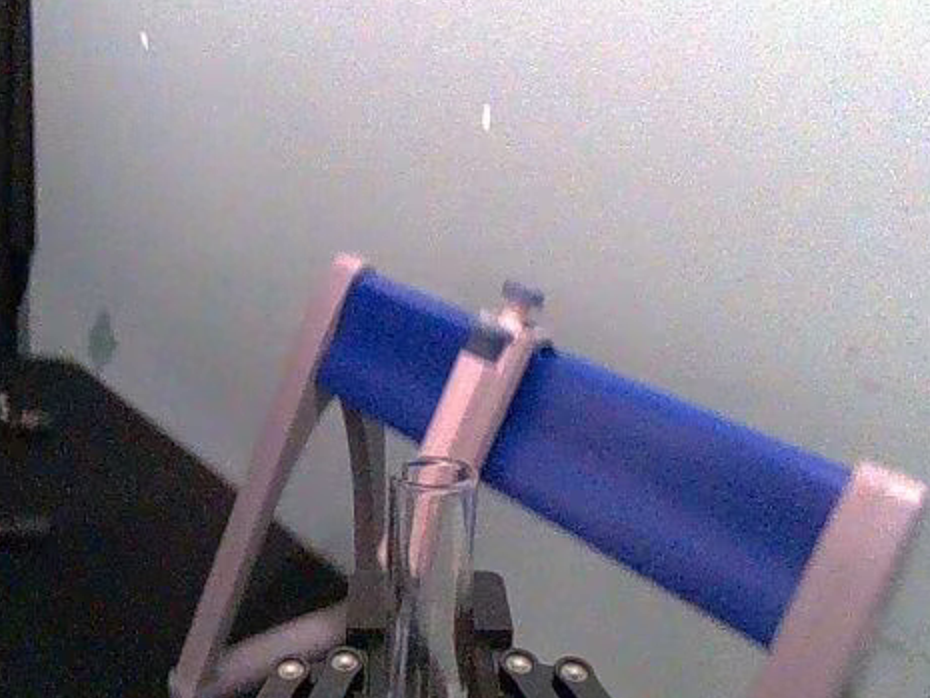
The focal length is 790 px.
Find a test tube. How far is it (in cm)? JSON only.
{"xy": [419, 647], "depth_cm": 14.1}
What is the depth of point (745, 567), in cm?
27.9
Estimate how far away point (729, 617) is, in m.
0.28
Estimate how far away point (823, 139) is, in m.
0.35
